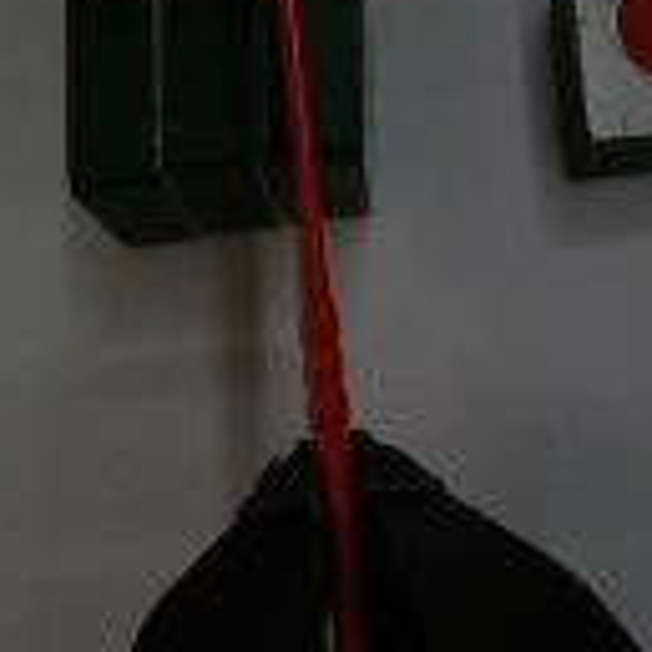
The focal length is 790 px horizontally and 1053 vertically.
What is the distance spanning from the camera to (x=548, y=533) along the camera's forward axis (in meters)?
0.18

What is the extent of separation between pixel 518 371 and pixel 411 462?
75 millimetres

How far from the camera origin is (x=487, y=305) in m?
0.19

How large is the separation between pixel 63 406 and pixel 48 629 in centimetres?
4.1

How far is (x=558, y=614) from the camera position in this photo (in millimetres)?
81

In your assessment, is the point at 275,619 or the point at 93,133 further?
the point at 93,133

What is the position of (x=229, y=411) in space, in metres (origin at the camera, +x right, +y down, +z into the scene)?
(-0.023, 0.016, 0.190)

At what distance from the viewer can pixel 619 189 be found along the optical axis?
0.19m

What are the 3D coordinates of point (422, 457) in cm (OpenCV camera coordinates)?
(2.2, 2.3, 18.5)

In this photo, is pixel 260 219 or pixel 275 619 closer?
pixel 275 619

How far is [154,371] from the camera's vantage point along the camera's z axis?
0.19 m

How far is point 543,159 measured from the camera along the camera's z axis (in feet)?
0.63

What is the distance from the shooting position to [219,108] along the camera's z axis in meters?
0.16

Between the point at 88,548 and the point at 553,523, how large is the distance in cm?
11.1

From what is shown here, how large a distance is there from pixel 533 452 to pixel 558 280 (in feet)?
0.10

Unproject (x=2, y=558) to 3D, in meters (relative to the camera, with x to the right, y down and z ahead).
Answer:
(-0.080, 0.043, 0.192)

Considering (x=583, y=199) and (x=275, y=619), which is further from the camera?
(x=583, y=199)

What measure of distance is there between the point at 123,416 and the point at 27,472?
2.7 cm

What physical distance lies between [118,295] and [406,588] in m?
0.13

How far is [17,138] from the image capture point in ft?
0.68

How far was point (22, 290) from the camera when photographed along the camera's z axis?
7.91 inches
